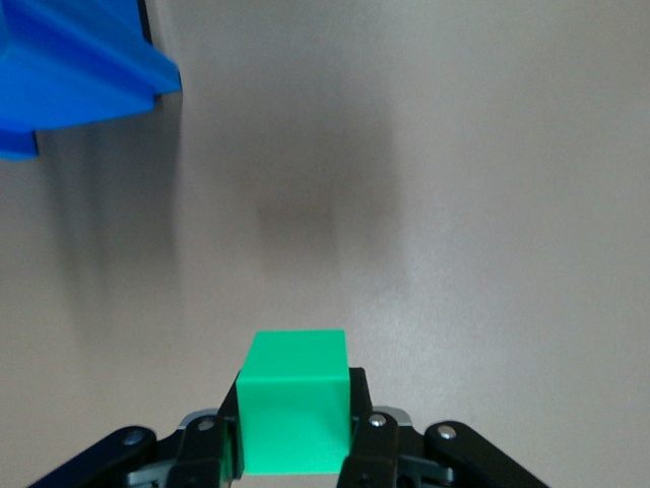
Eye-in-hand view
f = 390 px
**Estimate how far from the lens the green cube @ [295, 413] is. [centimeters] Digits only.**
12.0

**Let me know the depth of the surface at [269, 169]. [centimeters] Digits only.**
26.7

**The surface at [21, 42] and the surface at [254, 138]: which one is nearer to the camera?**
surface at [21, 42]

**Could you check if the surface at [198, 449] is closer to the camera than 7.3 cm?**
no

